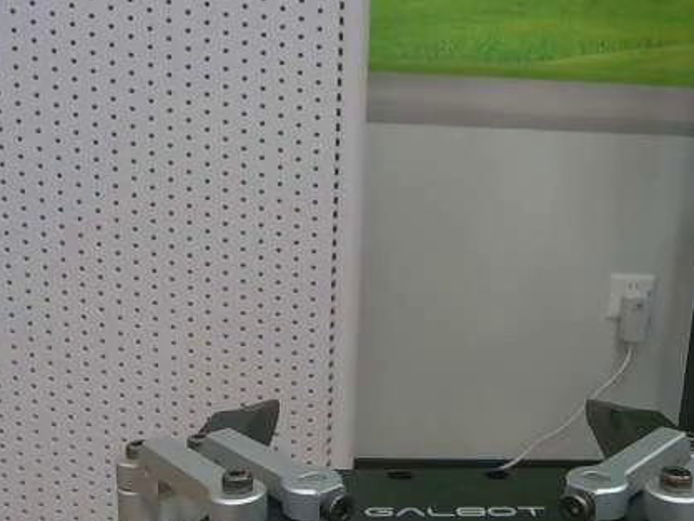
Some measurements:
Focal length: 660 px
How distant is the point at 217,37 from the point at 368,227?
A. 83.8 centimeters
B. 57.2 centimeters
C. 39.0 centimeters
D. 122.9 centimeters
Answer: B
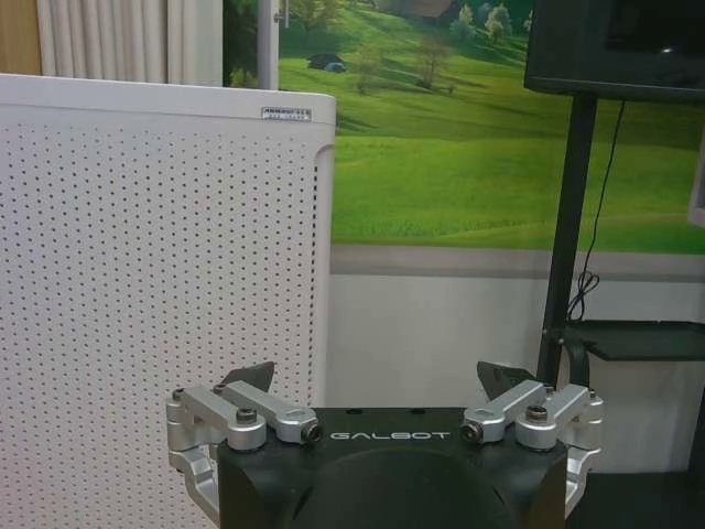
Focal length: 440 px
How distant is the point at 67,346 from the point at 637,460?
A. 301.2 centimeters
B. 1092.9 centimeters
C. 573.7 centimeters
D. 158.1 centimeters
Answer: D
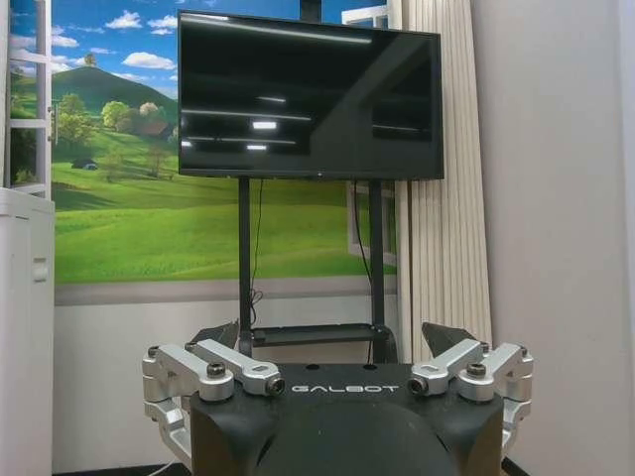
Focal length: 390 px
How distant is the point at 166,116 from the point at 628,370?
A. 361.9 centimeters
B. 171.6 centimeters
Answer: B
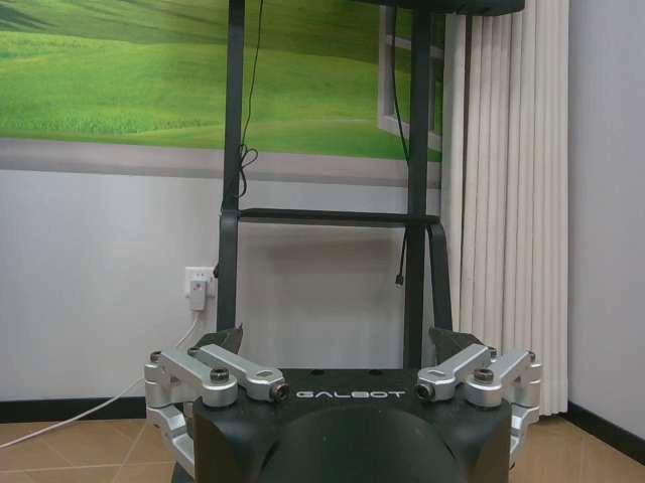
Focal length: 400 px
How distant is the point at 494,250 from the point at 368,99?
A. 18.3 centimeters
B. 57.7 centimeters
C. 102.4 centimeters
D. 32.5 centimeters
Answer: B
